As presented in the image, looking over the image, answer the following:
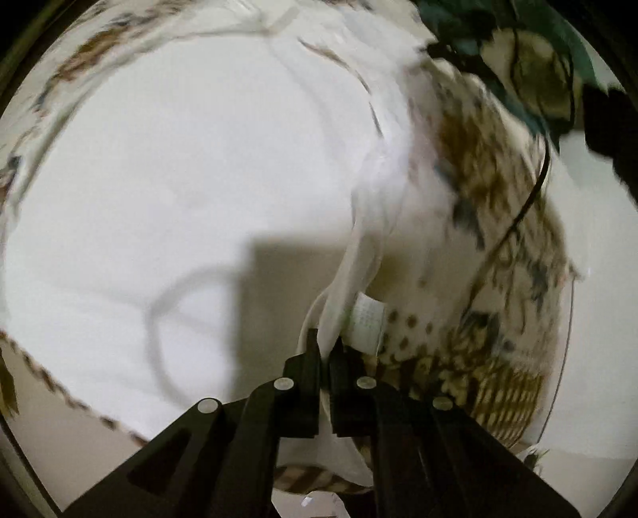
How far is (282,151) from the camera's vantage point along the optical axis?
169mm

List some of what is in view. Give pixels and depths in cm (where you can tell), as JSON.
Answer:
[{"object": "floral bed cover", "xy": [499, 191]}, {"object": "dark green cloth", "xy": [577, 50]}, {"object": "white garment", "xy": [168, 191], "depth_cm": 14.3}, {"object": "thin black cable", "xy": [530, 195]}, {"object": "small white label", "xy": [369, 323]}]

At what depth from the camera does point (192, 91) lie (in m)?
0.15

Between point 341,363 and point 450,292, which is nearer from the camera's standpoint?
point 341,363

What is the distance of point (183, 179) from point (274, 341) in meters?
0.13

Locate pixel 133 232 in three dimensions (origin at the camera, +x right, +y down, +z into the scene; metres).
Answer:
(-0.130, -0.028, 0.134)

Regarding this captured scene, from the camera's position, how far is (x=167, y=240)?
14.2 cm

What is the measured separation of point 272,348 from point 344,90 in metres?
0.24

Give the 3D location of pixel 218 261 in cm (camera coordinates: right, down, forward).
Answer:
(-6.7, -0.7, 15.2)

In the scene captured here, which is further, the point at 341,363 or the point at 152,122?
the point at 152,122

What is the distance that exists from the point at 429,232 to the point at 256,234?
5.74 inches

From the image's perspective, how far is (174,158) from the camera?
14.5 centimetres

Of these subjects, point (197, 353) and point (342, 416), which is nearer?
point (342, 416)

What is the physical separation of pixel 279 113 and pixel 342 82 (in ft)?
0.27

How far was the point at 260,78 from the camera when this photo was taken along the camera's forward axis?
170 millimetres

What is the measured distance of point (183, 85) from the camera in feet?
0.49

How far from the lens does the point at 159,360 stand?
0.14 m

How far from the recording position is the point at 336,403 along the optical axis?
0.07 meters
